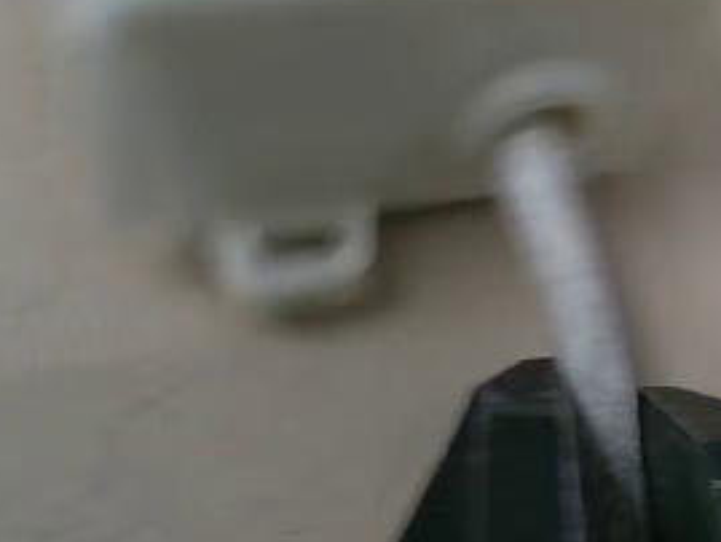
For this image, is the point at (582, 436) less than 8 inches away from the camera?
Yep
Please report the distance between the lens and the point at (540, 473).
About 2.9 inches
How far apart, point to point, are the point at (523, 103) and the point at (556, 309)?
About 0.8 inches
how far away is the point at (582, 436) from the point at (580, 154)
About 1.3 inches
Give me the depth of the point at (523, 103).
About 3.9 inches
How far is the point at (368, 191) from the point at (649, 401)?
About 1.4 inches
